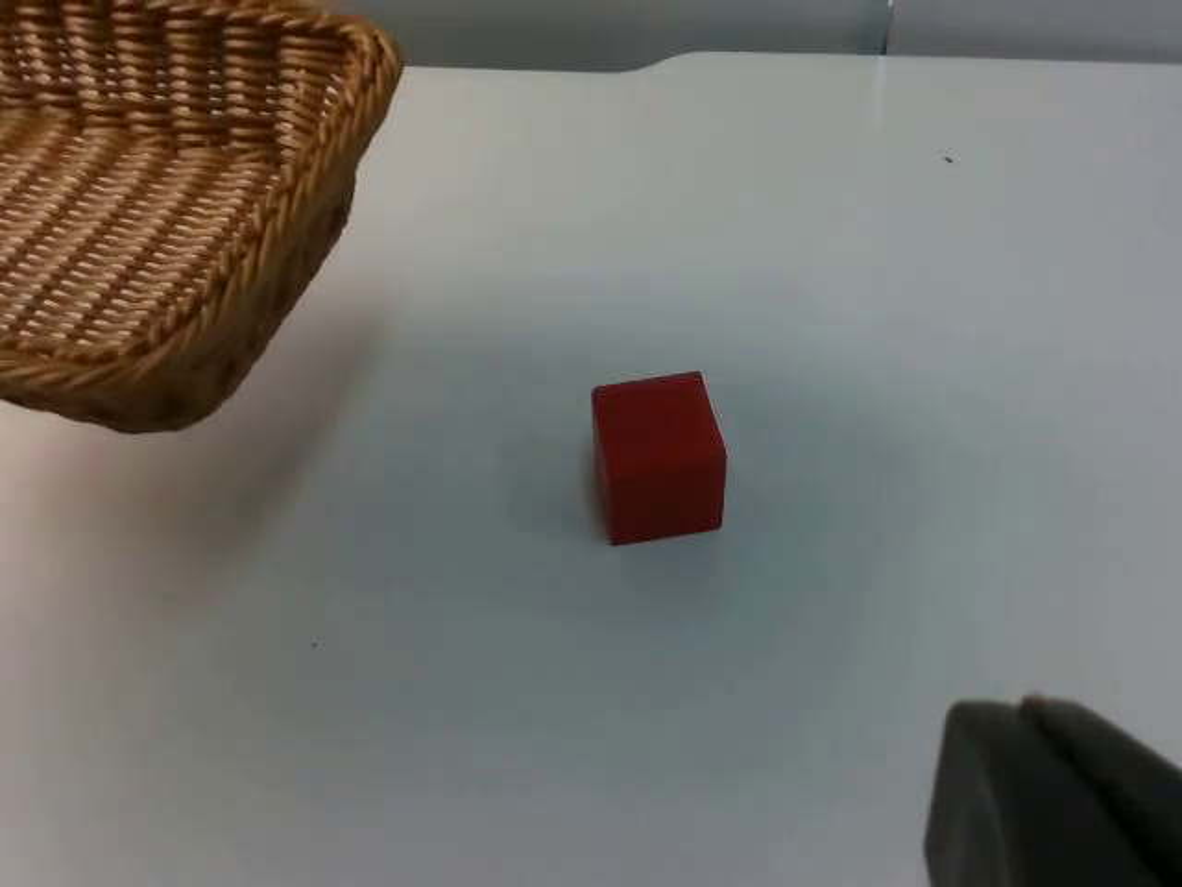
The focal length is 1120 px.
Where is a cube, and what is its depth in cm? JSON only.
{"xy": [658, 438], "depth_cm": 46.5}
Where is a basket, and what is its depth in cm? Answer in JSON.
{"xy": [181, 139], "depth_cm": 51.6}
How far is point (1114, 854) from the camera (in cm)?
8.9
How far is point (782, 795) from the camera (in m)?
0.413
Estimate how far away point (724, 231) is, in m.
0.639
